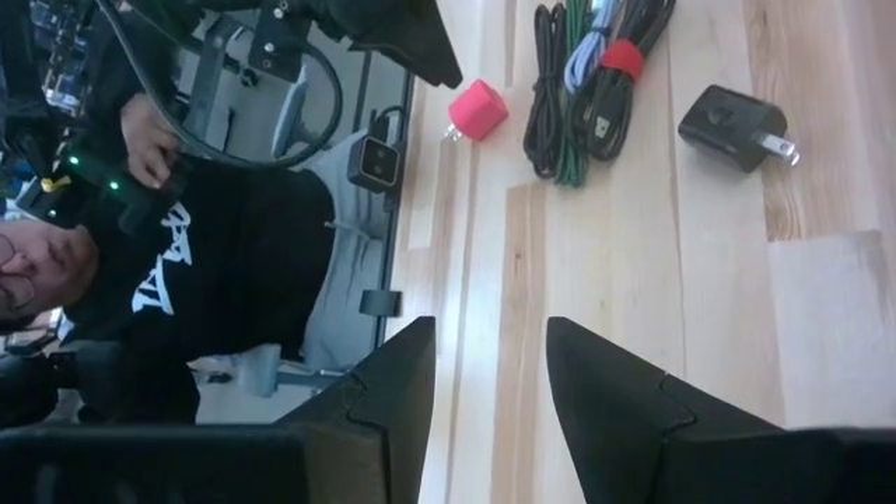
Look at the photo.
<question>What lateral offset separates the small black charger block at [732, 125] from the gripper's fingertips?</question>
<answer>5 in to the right to line up with the small black charger block at [732, 125].</answer>
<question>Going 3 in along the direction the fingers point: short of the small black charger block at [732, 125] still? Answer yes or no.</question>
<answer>Yes</answer>
